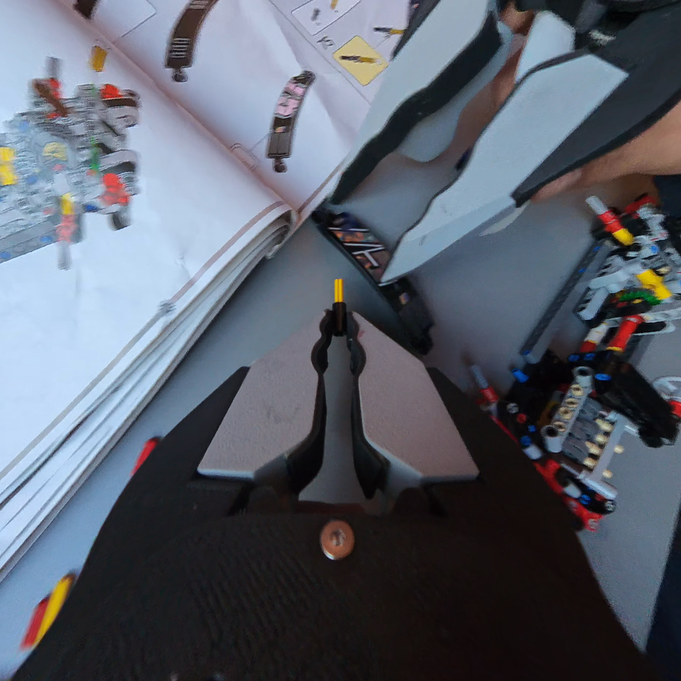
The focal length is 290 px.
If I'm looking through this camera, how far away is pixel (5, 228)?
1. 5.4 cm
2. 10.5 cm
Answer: 2
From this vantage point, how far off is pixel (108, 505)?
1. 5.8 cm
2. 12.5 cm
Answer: 2
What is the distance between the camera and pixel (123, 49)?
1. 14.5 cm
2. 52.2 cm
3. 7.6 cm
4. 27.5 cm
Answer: 1
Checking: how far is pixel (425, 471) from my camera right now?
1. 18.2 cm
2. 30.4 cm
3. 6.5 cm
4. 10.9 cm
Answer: 3
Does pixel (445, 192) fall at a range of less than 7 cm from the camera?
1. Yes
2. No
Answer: 2
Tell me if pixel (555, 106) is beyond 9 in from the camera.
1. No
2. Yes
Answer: 1
